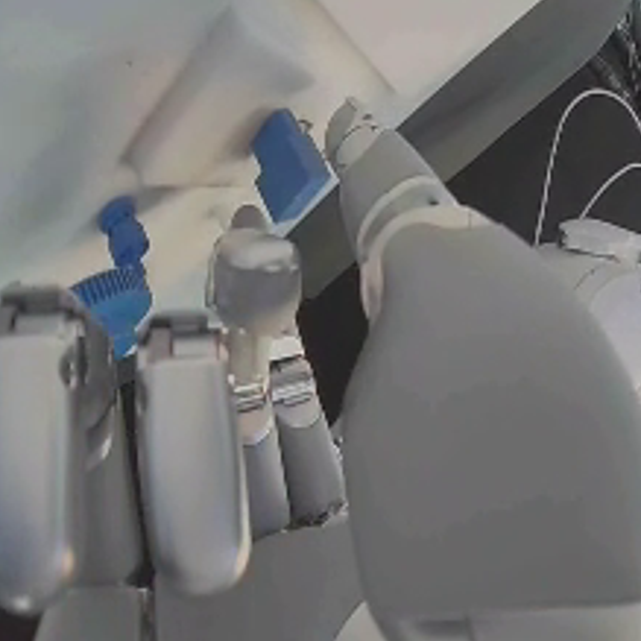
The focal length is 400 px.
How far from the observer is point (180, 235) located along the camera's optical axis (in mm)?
176

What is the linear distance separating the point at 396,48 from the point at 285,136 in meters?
0.06

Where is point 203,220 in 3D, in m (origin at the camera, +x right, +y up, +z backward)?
(-0.055, 0.037, -0.179)

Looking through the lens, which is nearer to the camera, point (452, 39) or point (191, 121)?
point (191, 121)

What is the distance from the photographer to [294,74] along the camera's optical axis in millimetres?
119

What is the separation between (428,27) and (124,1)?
0.384 ft

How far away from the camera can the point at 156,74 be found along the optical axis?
8.8cm

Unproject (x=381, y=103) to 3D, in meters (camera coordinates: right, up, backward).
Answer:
(0.029, 0.086, -0.181)

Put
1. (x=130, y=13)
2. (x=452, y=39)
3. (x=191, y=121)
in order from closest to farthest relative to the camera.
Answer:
1. (x=130, y=13)
2. (x=191, y=121)
3. (x=452, y=39)

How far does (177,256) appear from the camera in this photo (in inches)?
7.52

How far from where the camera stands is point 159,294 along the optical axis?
0.709 ft

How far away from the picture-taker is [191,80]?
0.312 ft

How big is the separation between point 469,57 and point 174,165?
0.565ft

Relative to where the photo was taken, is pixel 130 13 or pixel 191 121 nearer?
pixel 130 13

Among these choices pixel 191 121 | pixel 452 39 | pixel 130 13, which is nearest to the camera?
pixel 130 13

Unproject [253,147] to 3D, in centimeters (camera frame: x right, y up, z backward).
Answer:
(-2.4, 4.9, -13.3)

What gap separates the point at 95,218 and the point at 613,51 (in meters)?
0.76

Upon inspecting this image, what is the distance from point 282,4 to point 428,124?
0.660 ft

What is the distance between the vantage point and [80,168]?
0.10 meters

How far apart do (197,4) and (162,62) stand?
0.02 metres

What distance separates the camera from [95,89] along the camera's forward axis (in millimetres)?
79

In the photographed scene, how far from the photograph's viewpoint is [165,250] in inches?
7.00
